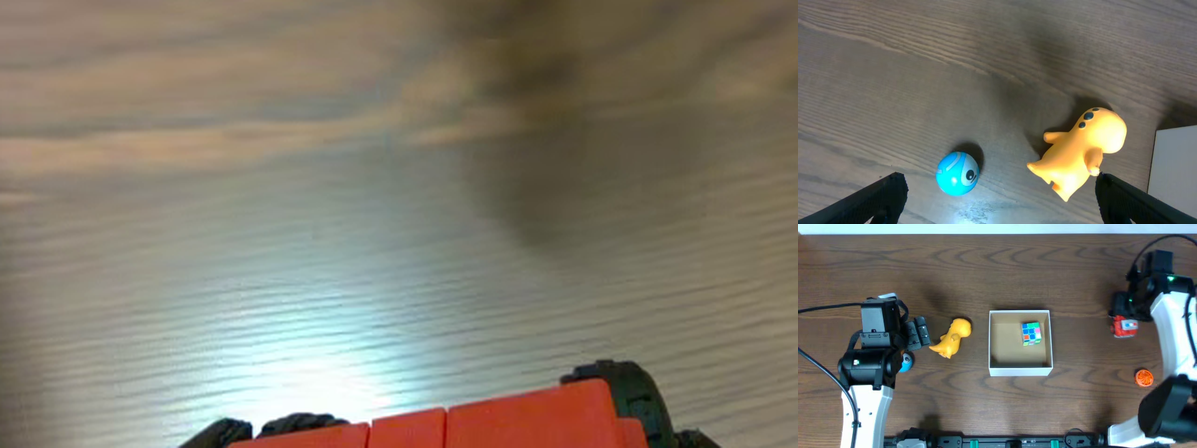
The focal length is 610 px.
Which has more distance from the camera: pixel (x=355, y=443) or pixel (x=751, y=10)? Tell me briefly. Pixel (x=751, y=10) is further.
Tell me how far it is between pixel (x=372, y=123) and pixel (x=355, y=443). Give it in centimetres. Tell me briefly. My estimate is 16.7 centimeters.
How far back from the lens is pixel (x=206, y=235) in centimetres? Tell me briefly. Estimated at 24.1 centimeters.
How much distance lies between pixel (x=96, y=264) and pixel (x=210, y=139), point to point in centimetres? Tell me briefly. My estimate is 6.8 centimeters.
